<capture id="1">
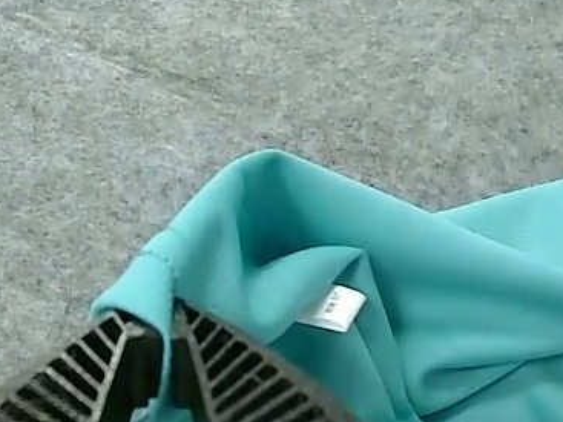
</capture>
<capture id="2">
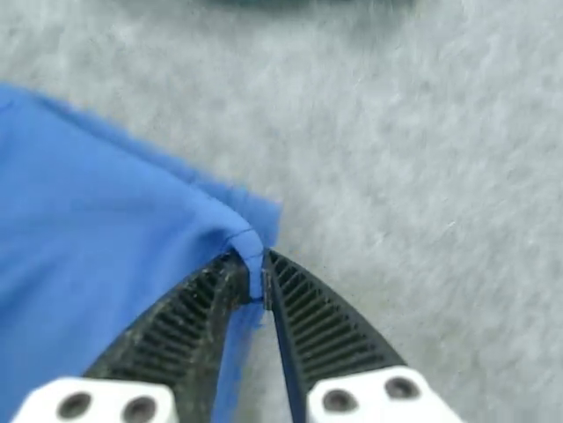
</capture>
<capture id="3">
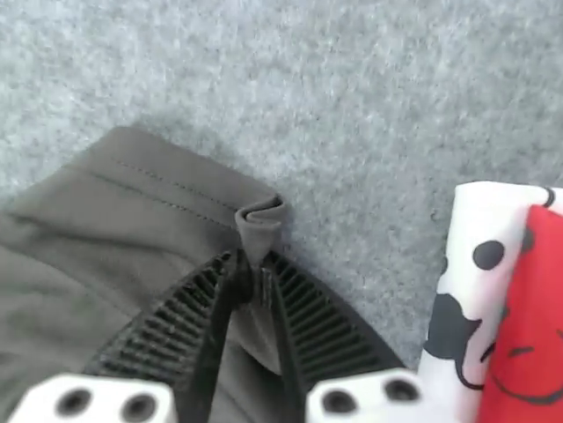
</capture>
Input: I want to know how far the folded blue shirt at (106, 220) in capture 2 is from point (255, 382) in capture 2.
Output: Approx. 10.2 centimeters.
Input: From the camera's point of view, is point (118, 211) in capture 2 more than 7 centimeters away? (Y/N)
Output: Y.
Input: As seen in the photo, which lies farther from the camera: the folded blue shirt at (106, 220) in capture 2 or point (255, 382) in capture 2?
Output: Point (255, 382) in capture 2.
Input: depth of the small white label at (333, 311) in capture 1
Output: Approx. 17.7 centimeters.
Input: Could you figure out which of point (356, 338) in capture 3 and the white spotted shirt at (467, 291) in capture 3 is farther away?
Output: The white spotted shirt at (467, 291) in capture 3.
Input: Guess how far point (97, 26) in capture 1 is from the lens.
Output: Approx. 26.9 centimeters.
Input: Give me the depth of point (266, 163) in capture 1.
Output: Approx. 17.9 centimeters.
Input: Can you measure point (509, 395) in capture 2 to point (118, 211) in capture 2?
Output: Approx. 21.8 centimeters.
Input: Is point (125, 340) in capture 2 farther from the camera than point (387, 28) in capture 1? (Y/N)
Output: N.
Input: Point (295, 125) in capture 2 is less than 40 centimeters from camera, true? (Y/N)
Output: Y.
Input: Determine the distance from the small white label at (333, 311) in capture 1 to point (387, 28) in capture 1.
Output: Approx. 14.2 centimeters.
